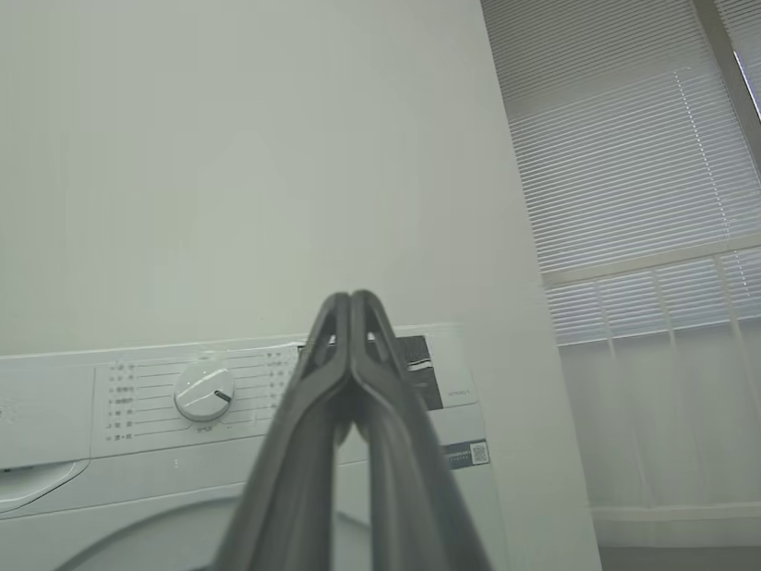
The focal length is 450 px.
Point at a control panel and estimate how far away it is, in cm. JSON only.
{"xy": [205, 393], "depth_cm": 44.2}
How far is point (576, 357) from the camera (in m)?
1.882
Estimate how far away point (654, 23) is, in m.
1.897
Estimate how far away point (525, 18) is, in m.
2.125
